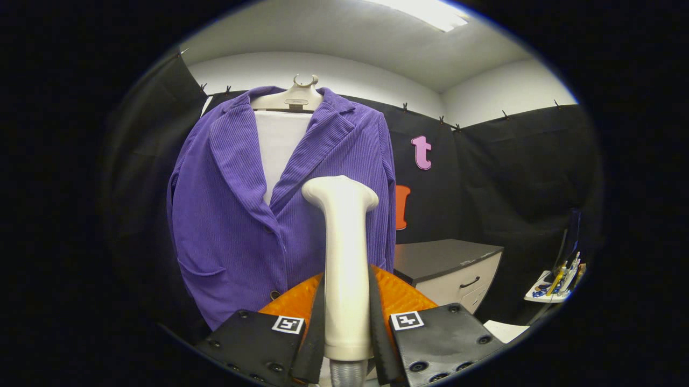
Operator: How far does the cream garment steamer located at (344, 258) lie from the point of view of this shot? A rough figure will do.
Robot: about 5 inches
Operator: How far does the spot at pixel (280, 312) lie from the point of view of this shot? A rough figure will do.
Robot: about 3 inches
Operator: How far does the purple corduroy jacket located at (237, 215) lie from the point of view of this shot? A rough figure will do.
Robot: about 9 inches
Operator: How far does the low cabinet located at (457, 269) lie from the point of view of this shot? A rough figure will do.
Robot: about 14 inches
Operator: How far does the spot at pixel (449, 148) lie from the point of view of this shot? A rough figure will do.
Robot: about 47 inches
Operator: How far does the spot at pixel (216, 225) lie from the point of view of this shot? A rough figure will do.
Robot: about 8 inches
Operator: What distance separates the spot at pixel (327, 71) from the camera? A rough figure will do.
Robot: about 53 inches
